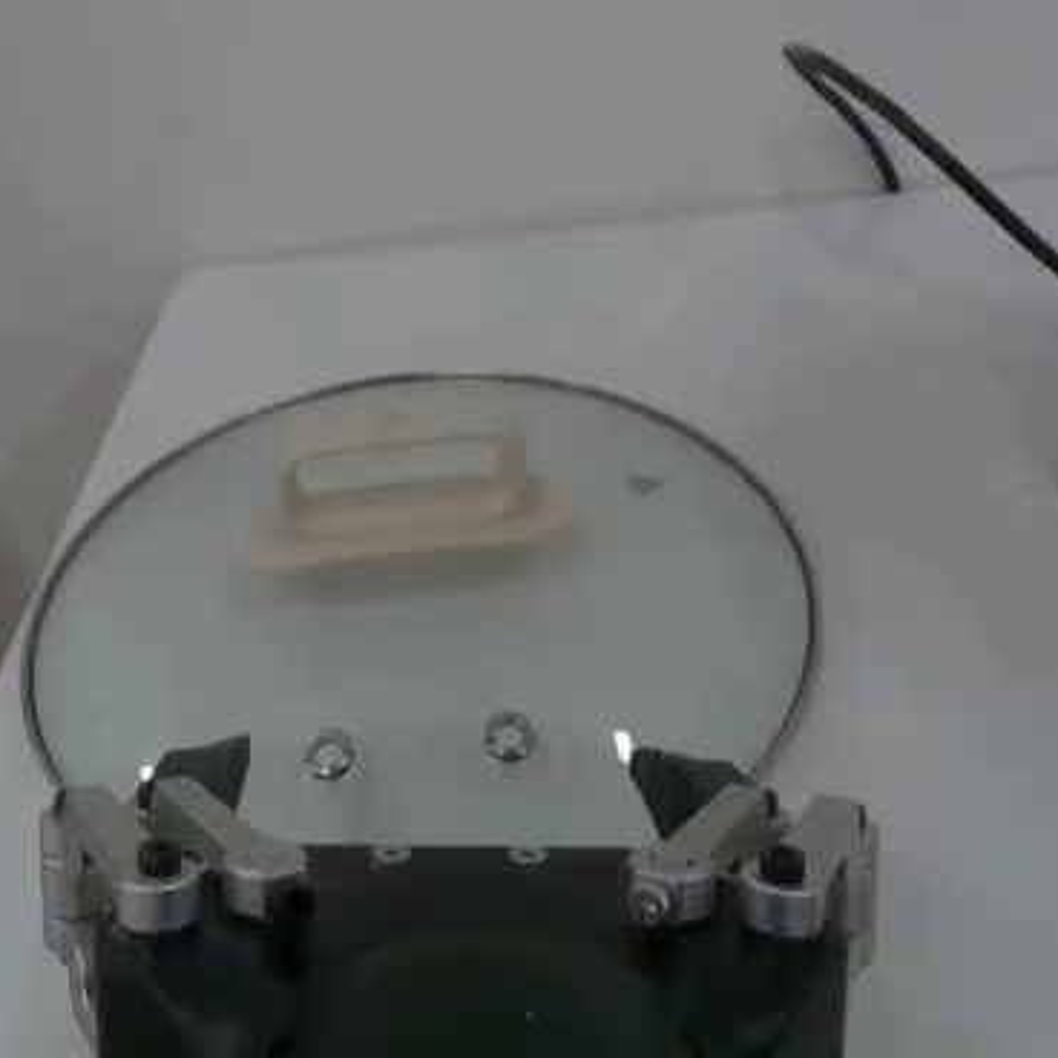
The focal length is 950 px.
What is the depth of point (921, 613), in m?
0.32
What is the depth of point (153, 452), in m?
0.44
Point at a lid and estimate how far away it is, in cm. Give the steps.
Location: (455, 582)
Edge pixels: (35, 610), (812, 610)
Size in pixels = 812 - 35 = 777 px
True size ~ 27.8 cm
Distance = focal length * true size / size in pixels = 950 * 27.8 / 777 = 34.0 cm
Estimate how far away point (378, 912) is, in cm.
14.6
